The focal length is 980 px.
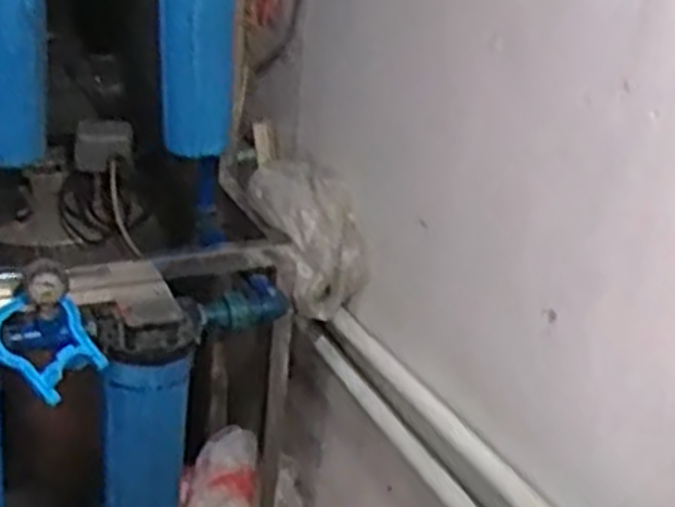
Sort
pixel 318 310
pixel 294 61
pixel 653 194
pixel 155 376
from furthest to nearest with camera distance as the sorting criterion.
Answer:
1. pixel 294 61
2. pixel 318 310
3. pixel 155 376
4. pixel 653 194

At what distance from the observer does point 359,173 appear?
1.471 metres

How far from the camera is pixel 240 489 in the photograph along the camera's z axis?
179.4 cm

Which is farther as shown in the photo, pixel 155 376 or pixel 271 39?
pixel 271 39

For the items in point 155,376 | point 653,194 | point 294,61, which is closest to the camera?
point 653,194

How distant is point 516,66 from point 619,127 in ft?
0.633

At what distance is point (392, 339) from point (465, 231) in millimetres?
269

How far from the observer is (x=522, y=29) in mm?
1080

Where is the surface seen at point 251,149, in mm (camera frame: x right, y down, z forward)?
(-157, -187, 1775)

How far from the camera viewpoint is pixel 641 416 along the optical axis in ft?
3.167

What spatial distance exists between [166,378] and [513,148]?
56.1 centimetres

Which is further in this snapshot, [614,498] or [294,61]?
[294,61]

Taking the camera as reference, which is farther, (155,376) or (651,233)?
(155,376)

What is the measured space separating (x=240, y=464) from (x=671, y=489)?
104.0 centimetres

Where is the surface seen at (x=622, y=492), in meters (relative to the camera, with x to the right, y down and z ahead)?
(0.286, 0.241, 0.992)

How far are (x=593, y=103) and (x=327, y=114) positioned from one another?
2.202 ft

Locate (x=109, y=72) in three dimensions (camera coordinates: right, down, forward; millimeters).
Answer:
(-447, -354, 1915)

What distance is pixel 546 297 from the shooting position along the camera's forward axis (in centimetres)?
108.9

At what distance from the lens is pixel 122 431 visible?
4.376 ft

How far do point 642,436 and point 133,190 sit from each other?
1130 mm

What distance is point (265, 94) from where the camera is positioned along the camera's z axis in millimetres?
1767

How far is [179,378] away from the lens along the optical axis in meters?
1.347

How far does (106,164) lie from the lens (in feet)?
5.763
